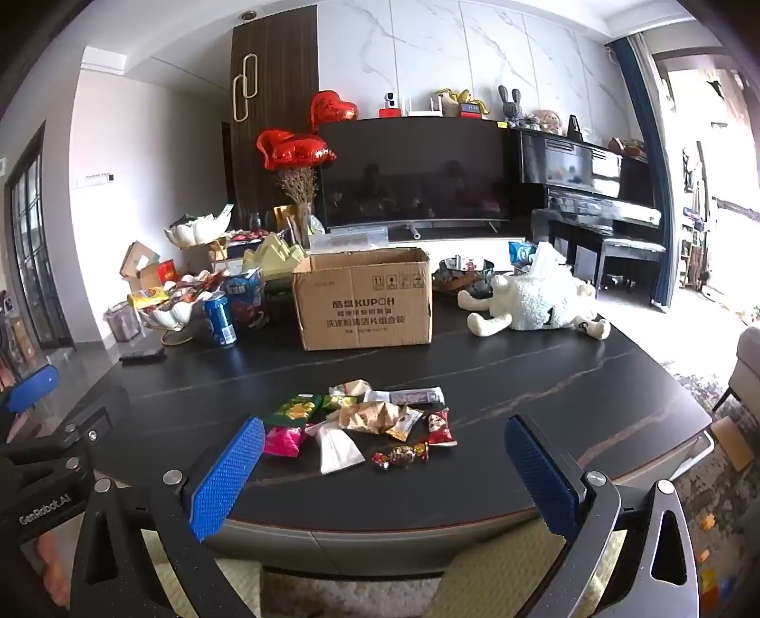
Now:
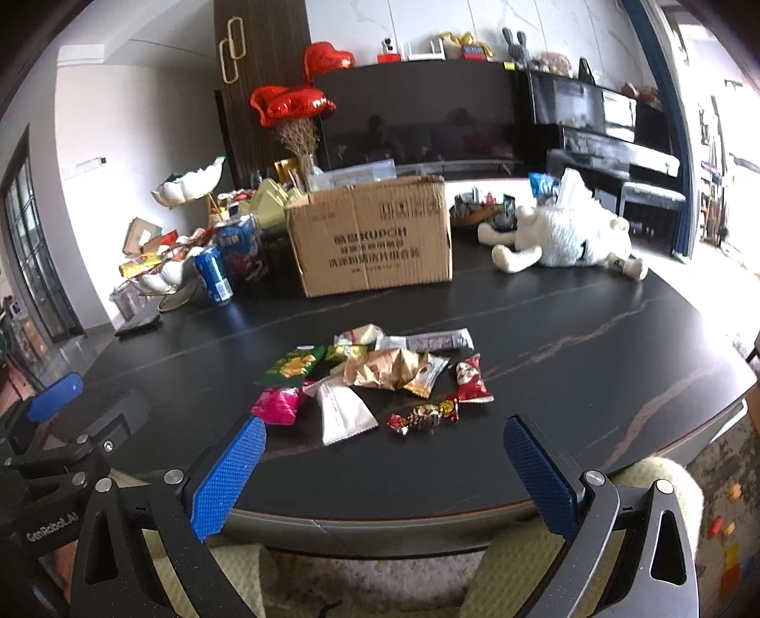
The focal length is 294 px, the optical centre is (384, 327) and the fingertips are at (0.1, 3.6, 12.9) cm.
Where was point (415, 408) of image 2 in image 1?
[394, 449]
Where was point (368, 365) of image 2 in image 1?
[358, 414]
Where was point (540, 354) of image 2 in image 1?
[499, 409]
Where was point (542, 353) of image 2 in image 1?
[501, 407]
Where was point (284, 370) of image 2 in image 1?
[289, 413]
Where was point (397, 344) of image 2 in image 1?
[382, 398]
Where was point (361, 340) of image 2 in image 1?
[352, 392]
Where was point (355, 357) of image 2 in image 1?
[347, 406]
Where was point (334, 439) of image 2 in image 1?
[330, 470]
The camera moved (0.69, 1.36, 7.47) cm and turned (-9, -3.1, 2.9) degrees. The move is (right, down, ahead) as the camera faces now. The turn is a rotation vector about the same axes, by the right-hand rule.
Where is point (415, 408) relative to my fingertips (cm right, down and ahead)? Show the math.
Same point in image 1: (394, 449)
Lens distortion: too large to triangulate
Depth by eye ≈ 24.2 cm
Right of the camera ≈ 2.6 cm
Down from the camera ≈ 6.9 cm
From the fingertips = (right, down, depth) - fingertips = (2.6, 6.9, 24.2) - (0.1, 3.6, 12.9) = (2.5, 3.3, 11.3) cm
Would closing now pinch that exact spot? no
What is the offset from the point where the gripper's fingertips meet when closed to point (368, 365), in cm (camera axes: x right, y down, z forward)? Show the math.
Same point in image 1: (358, 414)
Lens distortion: too large to triangulate
Depth by eye ≈ 27.0 cm
Right of the camera = (x - centre x) · depth / focal length = (368 - 384) · 27.0 / 294 = -1.5 cm
Down from the camera = (y - centre y) · depth / focal length = (365 - 327) · 27.0 / 294 = 3.5 cm
From the fingertips = (right, down, depth) - fingertips = (-1.5, 3.5, 27.0) - (0.1, 3.6, 12.9) = (-1.6, -0.1, 14.1) cm
Would closing now pinch that exact spot? no
